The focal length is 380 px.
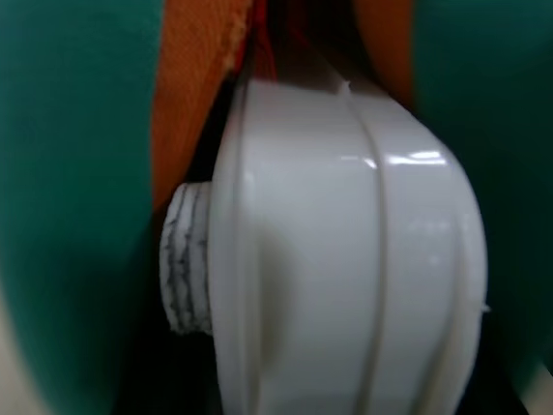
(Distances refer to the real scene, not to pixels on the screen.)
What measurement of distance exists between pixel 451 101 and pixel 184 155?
0.045 metres

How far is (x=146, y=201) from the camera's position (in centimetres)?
6.0

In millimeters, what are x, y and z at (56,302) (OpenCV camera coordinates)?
(-36, 16, 61)

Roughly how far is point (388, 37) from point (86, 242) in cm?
5.9

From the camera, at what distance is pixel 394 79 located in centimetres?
6.6

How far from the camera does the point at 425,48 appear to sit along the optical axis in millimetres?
61

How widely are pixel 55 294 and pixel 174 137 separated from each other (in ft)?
0.105

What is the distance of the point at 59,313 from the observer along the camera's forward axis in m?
0.061

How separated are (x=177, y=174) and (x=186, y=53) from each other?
0.063ft

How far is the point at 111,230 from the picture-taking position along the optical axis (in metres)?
0.059

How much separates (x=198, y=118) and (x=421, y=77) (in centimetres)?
3.7

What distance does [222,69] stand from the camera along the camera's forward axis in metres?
0.062

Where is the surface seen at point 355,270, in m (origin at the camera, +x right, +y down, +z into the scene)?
(0.011, 0.009, 0.054)

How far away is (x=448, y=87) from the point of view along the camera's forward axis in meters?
0.062

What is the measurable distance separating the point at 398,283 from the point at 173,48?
0.048 meters

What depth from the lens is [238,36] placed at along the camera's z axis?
0.201ft

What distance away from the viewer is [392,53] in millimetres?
64

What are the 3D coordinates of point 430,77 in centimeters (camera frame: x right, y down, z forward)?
(2.5, -2.1, 6.2)
